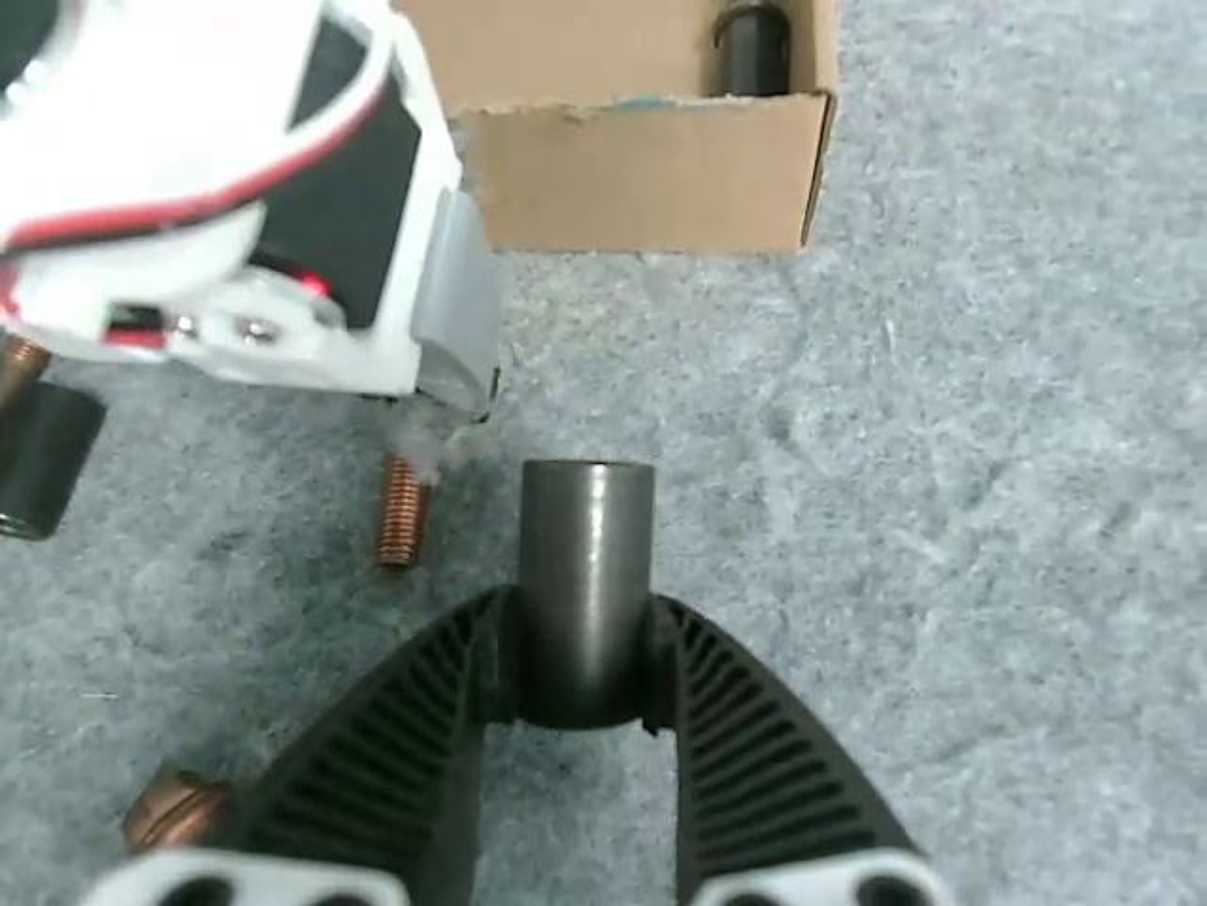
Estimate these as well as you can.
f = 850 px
Judging by eye, the dark sleeve is 4.2 inches from the camera.
Taking its longest dimension, the dark sleeve measures about 1.3 inches.
The real width of the dark sleeve is roughly 0.7 inches.
